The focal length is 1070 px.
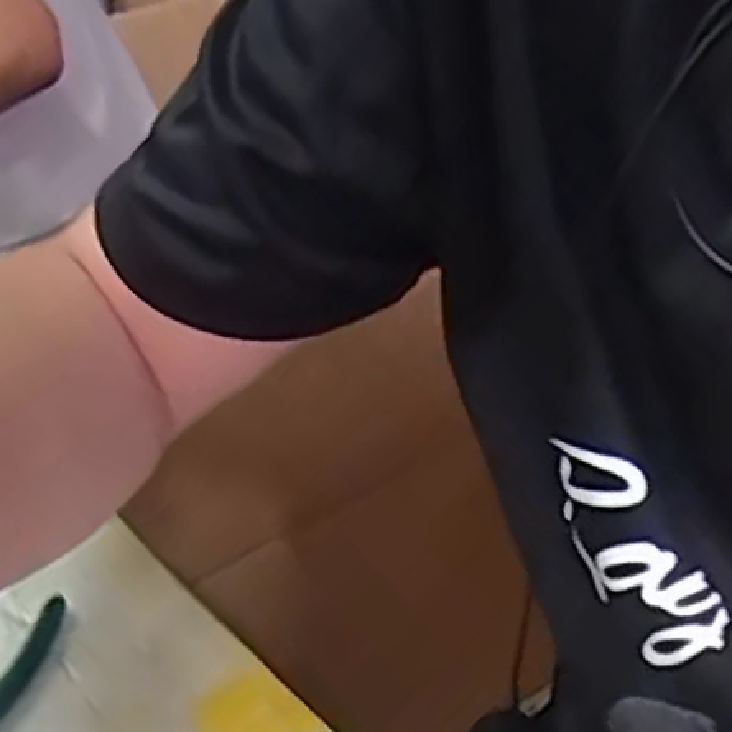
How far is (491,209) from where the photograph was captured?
266mm

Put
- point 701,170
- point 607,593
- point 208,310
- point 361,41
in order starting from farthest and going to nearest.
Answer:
point 208,310
point 361,41
point 607,593
point 701,170

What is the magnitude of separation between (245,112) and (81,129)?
2.203ft

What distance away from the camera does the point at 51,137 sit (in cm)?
90.1

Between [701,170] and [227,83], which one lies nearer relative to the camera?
[701,170]

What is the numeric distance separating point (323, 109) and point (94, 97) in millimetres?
687

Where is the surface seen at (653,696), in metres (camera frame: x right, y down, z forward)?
(0.067, 0.077, 0.245)

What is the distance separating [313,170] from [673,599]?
14.5 centimetres

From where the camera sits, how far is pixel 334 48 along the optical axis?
11.21 inches

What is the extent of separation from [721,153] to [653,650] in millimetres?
113

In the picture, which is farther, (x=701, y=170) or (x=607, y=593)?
(x=607, y=593)

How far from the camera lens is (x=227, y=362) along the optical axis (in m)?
0.365

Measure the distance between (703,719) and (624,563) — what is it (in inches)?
1.52

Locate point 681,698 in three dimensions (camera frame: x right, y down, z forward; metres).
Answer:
(0.072, 0.076, 0.240)

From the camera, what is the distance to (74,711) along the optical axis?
1.149 ft

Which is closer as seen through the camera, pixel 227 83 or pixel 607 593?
pixel 607 593

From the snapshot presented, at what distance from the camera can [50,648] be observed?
36.9cm

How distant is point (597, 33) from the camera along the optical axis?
0.221 m

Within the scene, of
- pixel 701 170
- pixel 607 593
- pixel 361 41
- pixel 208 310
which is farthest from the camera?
pixel 208 310

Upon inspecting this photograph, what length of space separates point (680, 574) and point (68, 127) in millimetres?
776

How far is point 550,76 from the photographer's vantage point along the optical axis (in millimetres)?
233

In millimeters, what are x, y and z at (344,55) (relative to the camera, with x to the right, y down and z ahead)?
(-6, -82, 283)

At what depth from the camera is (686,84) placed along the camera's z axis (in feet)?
0.641
